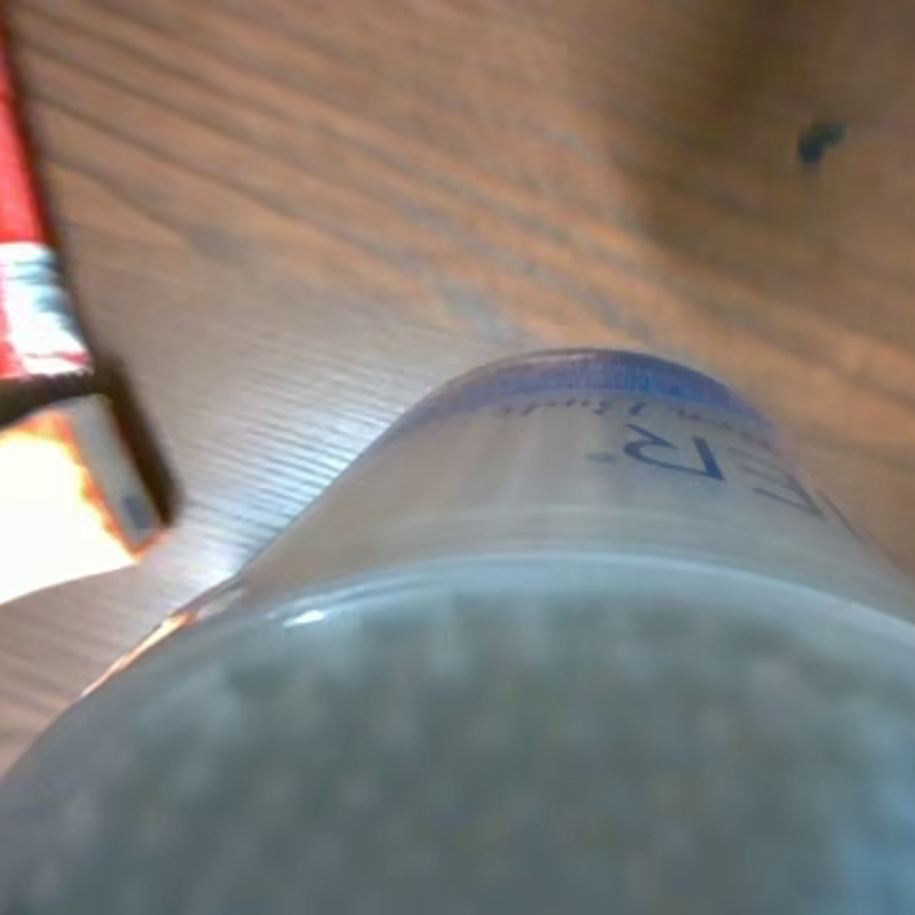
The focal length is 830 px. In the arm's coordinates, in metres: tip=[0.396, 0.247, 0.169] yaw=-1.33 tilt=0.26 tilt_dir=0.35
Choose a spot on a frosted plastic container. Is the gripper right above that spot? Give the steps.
Frosted plastic container: at (570, 684)
Spot straight below the gripper: (576, 471)
Error right in the picture ≈ 0.002 m
Error up in the picture ≈ 0.029 m, after correcting for the viewing angle (in raw pixels, the point is below the landing spot)
Picture right, in the arm's axes = (cos(yaw), sin(yaw)) = (cos(-1.33), sin(-1.33)) = (0.238, -0.971)
Picture up, in the arm's axes = (-sin(yaw), cos(yaw)) = (0.971, 0.238)
Move = error right × picture right + error up × picture up = 0.002 × (0.238, -0.971) + 0.029 × (0.971, 0.238) = (0.029, 0.005) m
New position = tip + move = (0.396, 0.247) + (0.029, 0.005) = (0.425, 0.252) m
Length of the move = √(0.029² + 0.005²) = 0.029 m
Lined up (within 0.02 m)? 0.029 ≥ 0.02, so no
